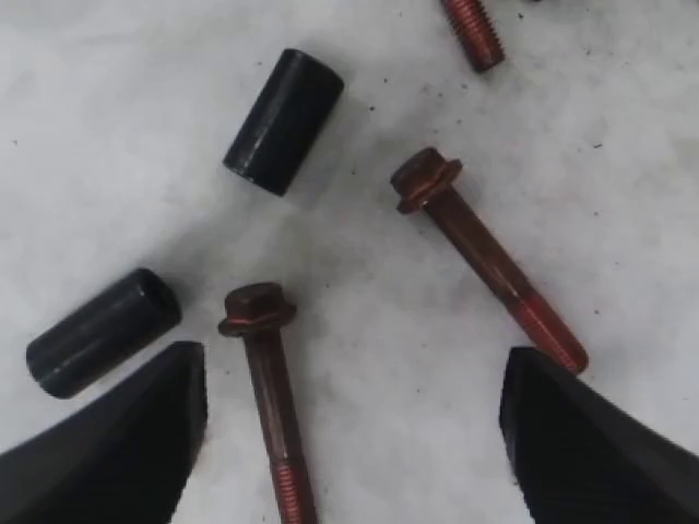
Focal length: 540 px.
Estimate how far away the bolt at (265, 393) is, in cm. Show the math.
Physical size: about 6.0 cm
Edges: (254, 285), (276, 499)
Size in pixels = sqrt((276 - 254)^2 + (499 - 285)^2) = 215 px
Distance = focal length * physical size / size in pixels = 540 * 6.0 / 215 = 15.1 cm
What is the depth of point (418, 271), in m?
0.153
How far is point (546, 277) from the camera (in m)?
0.155
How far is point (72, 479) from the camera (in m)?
0.067
